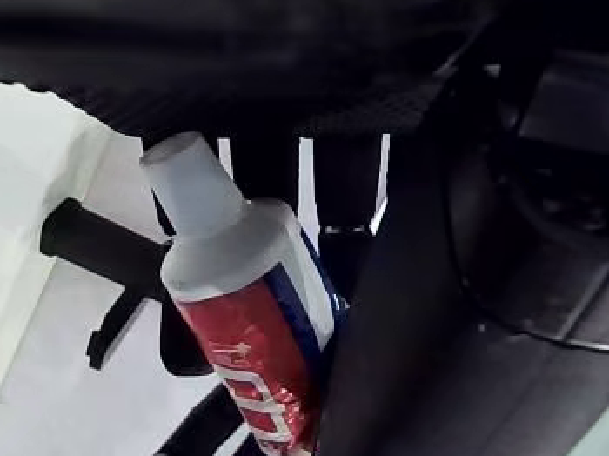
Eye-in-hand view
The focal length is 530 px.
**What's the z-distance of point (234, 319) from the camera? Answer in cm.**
~9.9cm

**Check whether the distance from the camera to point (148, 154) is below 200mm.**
Yep

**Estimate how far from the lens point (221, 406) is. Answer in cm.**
~17.1cm

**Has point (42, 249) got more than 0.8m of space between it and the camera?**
Nope

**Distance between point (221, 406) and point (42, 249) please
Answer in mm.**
~406mm

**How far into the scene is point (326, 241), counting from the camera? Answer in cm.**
~13.6cm

